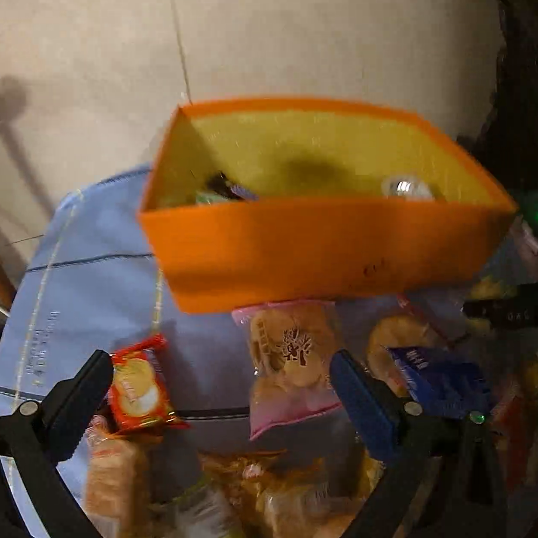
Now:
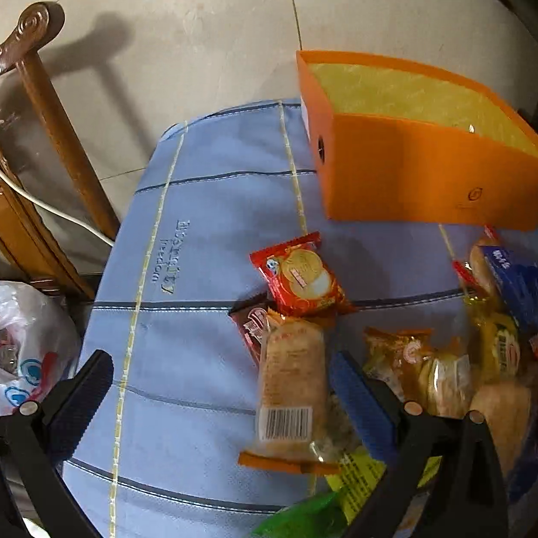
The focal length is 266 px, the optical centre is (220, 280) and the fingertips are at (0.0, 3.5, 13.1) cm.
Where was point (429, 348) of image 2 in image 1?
[272, 475]
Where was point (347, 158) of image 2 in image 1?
[175, 256]
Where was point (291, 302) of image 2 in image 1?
[120, 416]
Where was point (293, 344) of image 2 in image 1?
[110, 462]
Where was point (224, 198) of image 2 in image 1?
[91, 287]
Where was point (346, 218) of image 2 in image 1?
[203, 311]
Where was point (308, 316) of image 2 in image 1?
[133, 433]
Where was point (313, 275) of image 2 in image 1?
[143, 389]
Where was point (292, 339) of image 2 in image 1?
[110, 457]
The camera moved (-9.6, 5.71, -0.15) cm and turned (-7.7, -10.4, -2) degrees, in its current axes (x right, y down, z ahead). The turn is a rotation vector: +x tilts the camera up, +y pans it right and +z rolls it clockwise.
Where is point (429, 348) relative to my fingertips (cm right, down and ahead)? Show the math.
Same point in image 1: (272, 475)
Lens distortion: too large to triangulate
Depth ≈ 14.3 cm
Right of the camera ≈ 15.1 cm
Down from the camera ≈ 5.0 cm
From the fingertips = (right, down, depth) − fingertips = (15.1, 5.0, 14.3) − (0.0, 3.5, 13.1) = (15.1, 1.5, 1.2) cm
Between the fingers? no
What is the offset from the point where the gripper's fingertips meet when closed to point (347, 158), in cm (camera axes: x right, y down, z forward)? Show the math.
Same point in image 1: (175, 256)
Lens distortion: too large to triangulate
Depth ≈ 17.8 cm
Right of the camera ≈ 10.1 cm
Down from the camera ≈ -9.7 cm
From the fingertips = (right, down, depth) − fingertips = (10.1, -9.7, 17.8) − (0.0, 3.5, 13.1) = (10.1, -13.2, 4.7) cm
Between the fingers? no
